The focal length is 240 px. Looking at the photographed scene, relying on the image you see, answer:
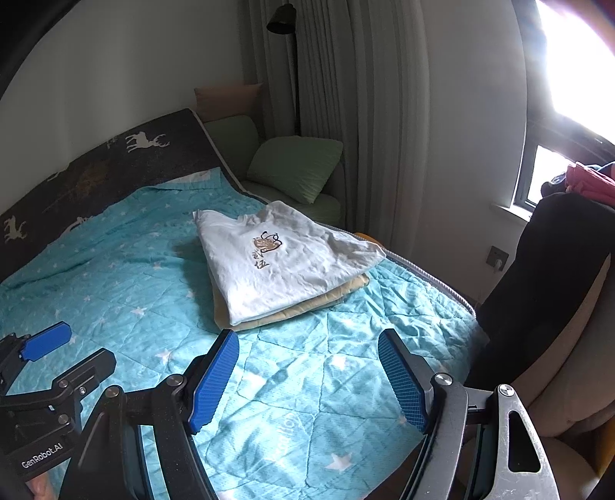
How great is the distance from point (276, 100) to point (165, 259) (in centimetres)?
118.6

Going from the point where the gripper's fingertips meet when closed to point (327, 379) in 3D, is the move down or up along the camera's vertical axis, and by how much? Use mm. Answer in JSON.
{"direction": "down", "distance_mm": 85}

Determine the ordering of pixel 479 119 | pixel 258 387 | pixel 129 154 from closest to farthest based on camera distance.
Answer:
pixel 258 387, pixel 479 119, pixel 129 154

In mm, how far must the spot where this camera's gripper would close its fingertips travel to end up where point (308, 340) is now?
175

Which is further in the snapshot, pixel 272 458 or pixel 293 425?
pixel 293 425

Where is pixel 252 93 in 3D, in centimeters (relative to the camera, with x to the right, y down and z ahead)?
(-35.5, -106.5, 110.5)

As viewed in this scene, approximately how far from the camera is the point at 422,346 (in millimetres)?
300

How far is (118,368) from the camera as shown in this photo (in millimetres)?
231

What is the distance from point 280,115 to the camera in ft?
3.834

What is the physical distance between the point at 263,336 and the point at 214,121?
4.267 ft

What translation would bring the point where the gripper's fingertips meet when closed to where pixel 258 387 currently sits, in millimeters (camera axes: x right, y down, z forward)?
(-60, 91, 105)

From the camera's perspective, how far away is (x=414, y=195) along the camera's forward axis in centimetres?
90.1

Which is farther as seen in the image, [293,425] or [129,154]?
[129,154]

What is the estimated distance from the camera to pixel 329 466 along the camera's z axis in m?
0.162

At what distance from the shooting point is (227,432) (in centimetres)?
19.0

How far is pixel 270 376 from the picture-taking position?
24.4 cm

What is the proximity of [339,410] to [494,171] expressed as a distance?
92.6cm

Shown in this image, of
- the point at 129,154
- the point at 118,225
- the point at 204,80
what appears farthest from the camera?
the point at 204,80

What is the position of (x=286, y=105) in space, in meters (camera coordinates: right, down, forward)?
(-0.142, -0.945, 1.117)

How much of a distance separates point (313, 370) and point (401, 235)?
0.931 m

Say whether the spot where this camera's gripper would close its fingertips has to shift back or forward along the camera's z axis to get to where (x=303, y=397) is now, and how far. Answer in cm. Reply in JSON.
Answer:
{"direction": "forward", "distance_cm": 9.4}

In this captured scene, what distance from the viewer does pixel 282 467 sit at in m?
0.163

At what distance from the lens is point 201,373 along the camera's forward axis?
0.247 feet

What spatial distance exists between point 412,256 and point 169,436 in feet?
3.897

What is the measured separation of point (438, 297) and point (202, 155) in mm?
1156

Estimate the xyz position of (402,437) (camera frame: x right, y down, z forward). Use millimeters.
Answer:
(91, 167, 181)

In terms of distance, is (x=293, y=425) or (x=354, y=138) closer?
(x=293, y=425)
